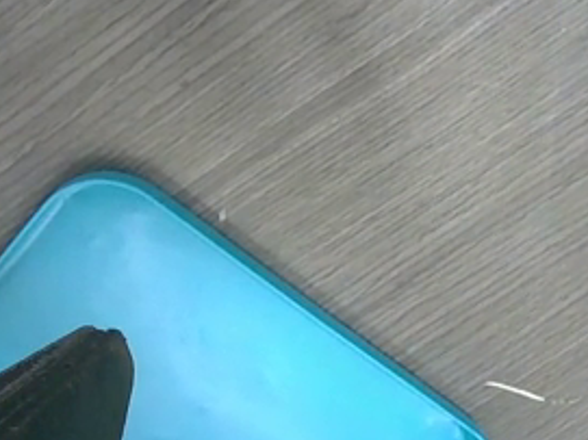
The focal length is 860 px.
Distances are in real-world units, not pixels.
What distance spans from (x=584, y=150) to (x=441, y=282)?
0.214 feet

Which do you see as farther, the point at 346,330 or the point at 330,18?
the point at 346,330

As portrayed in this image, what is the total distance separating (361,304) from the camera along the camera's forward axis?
29.1 centimetres

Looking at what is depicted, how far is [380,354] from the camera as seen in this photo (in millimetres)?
296

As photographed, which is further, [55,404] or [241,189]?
[241,189]

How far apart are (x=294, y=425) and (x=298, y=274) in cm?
5.9

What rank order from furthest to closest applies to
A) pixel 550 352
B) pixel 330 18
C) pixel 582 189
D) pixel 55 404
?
1. pixel 550 352
2. pixel 582 189
3. pixel 330 18
4. pixel 55 404

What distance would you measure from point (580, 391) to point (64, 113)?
20.3cm

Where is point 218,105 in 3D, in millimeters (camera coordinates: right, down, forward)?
(-23, -35, 267)

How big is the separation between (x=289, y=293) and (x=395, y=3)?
9.9 centimetres

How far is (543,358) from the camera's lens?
0.300 m

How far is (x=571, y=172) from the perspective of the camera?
276mm

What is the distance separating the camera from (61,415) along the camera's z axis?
0.122 m

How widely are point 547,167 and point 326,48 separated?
0.272ft

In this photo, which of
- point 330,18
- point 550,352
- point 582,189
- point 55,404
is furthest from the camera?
point 550,352

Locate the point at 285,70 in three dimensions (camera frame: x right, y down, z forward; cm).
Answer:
(-0.2, -4.6, 26.3)

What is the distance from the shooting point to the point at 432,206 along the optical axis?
0.279 m

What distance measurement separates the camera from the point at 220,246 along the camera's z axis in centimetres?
27.4

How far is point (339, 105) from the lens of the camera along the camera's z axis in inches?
10.52

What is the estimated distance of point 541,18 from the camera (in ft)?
0.850

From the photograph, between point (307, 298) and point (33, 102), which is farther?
point (307, 298)

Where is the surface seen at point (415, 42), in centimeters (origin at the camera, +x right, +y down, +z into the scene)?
(3.8, -5.5, 26.1)

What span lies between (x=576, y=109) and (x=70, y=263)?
170mm
